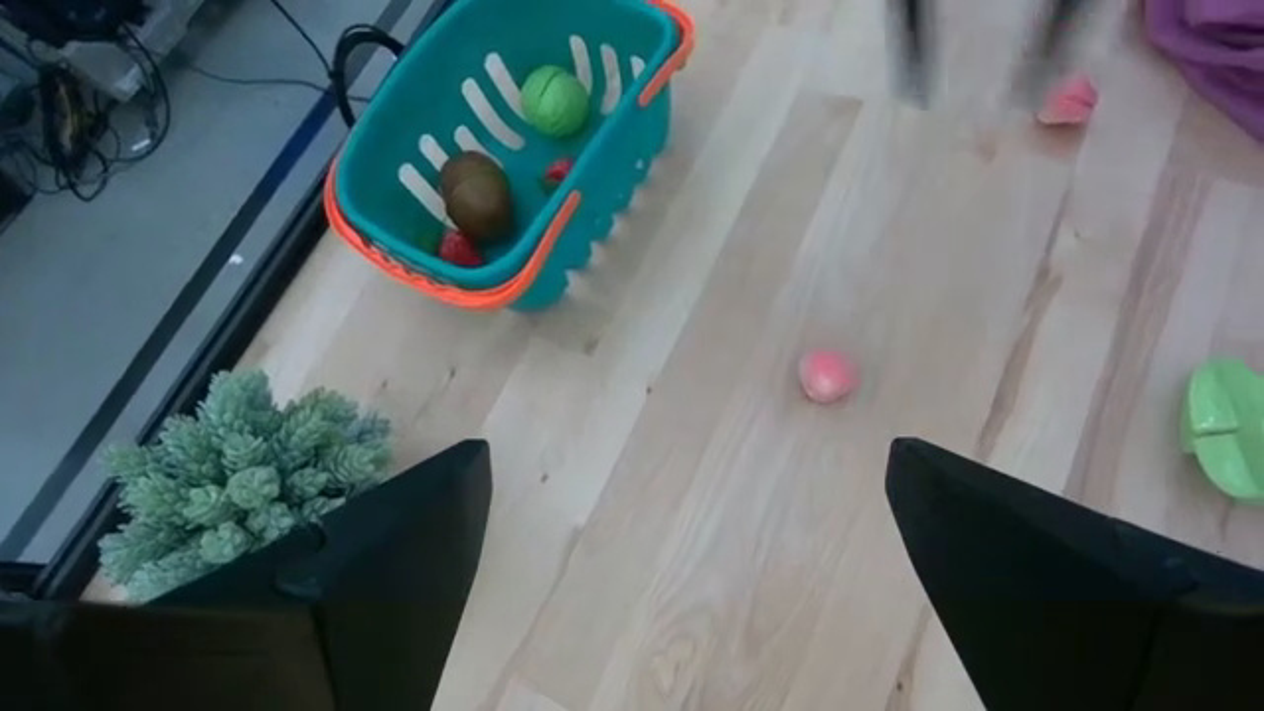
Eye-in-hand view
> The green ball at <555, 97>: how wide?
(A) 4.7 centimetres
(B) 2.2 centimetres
A
